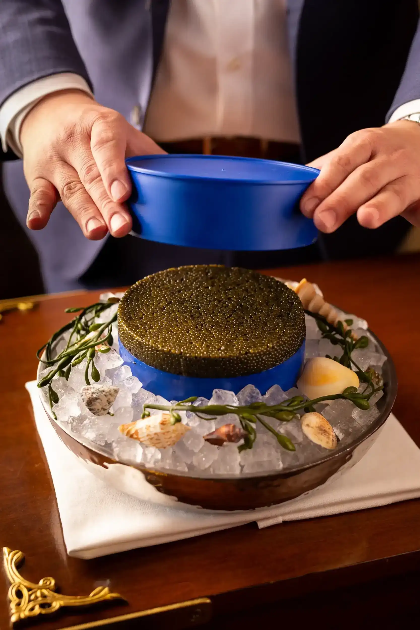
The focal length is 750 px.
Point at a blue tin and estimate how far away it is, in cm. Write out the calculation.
Position in the image: (220, 202)
Edges: (131, 194), (313, 223)
Apparent size = sqrt((313 - 131)^2 + (223 - 194)^2) = 184 px
Actual size ≈ 13.6 cm
Depth = focal length * actual size / apparent size = 750 * 13.6 / 184 = 55.4 cm
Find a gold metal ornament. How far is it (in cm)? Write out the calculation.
Position in the image: (42, 592)
Edges: (10, 586), (123, 598)
Apparent size = sqrt((123 - 10)^2 + (598 - 586)^2) = 114 px
Actual size ≈ 7.8 cm
Depth = focal length * actual size / apparent size = 750 * 7.8 / 114 = 51.3 cm
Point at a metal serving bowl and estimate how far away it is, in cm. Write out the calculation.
Position in the image: (230, 486)
Edges: (94, 474), (368, 448)
Apparent size = sqrt((368 - 94)^2 + (474 - 448)^2) = 275 px
Actual size ≈ 19.9 cm
Depth = focal length * actual size / apparent size = 750 * 19.9 / 275 = 54.3 cm
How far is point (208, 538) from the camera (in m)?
0.566
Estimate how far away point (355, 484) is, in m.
0.601
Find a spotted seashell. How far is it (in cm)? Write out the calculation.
Position in the image: (155, 430)
Edges: (118, 430), (189, 430)
Apparent size = 189 - 118 = 71 px
Actual size ≈ 5.0 cm
Depth = focal length * actual size / apparent size = 750 * 5.0 / 71 = 52.8 cm
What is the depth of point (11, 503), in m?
0.597
